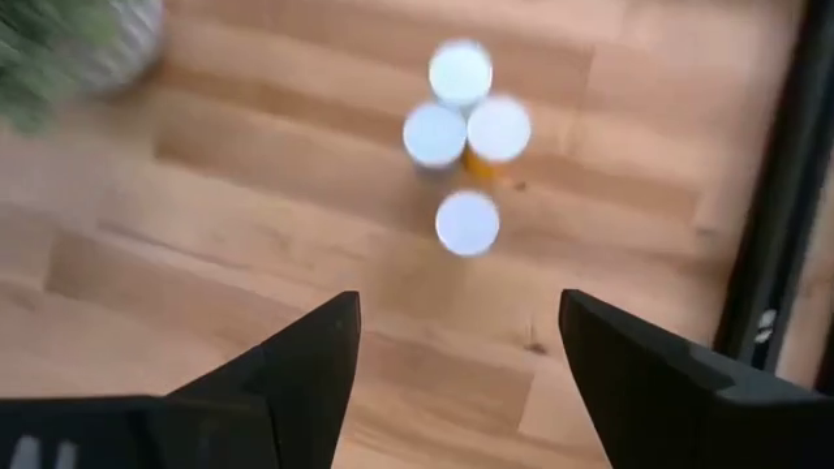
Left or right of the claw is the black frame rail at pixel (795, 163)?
right
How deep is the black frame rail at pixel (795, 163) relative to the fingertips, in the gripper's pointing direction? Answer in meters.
around 0.121 m
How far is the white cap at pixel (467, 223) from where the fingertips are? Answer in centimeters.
around 7.0 cm
